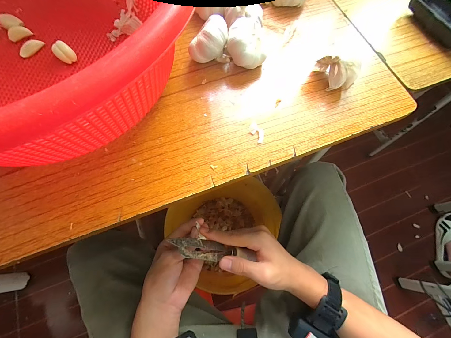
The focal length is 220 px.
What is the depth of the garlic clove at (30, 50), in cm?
27.0
